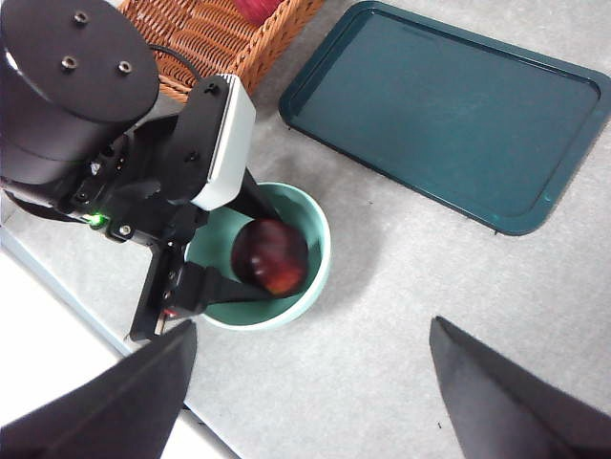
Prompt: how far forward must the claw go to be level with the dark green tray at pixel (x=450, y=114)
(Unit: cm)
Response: about 29 cm

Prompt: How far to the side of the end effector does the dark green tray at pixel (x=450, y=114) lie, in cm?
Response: 12 cm to the right

